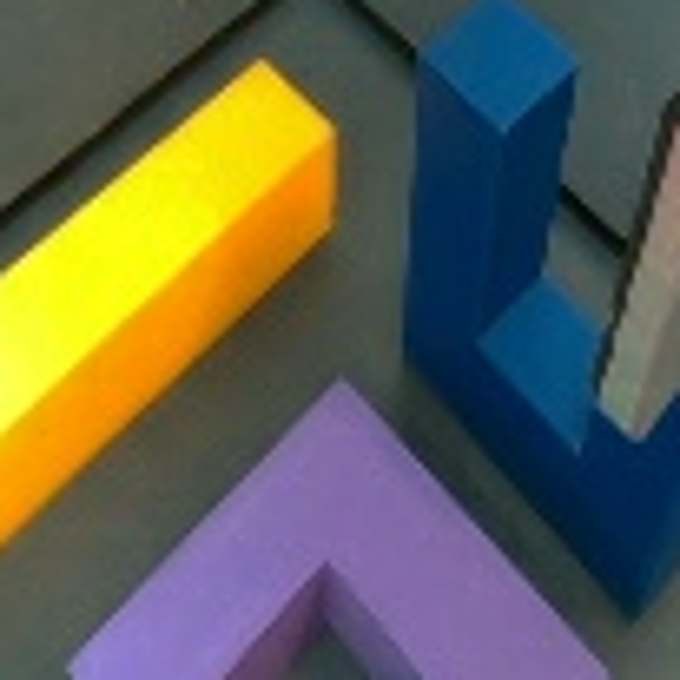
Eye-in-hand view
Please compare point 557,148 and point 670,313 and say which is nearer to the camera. Point 670,313, I think.
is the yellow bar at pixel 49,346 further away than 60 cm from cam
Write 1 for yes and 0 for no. 0
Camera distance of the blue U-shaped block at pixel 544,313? Its depth is about 31.2 cm.
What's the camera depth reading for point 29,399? 29.6 cm.
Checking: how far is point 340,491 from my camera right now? Estimated at 29.0 cm.
